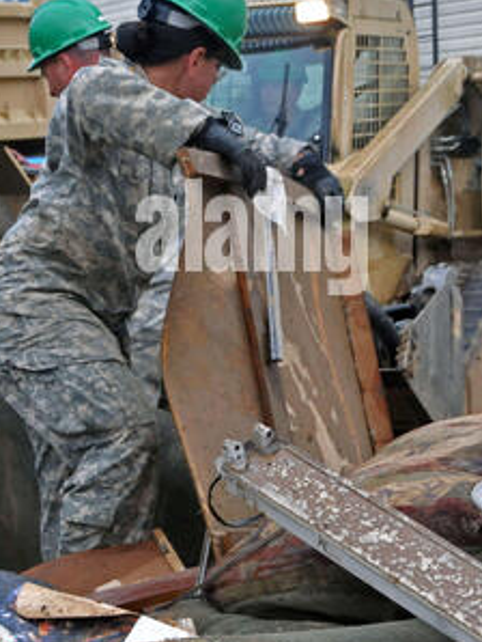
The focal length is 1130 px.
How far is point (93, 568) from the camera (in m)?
2.834
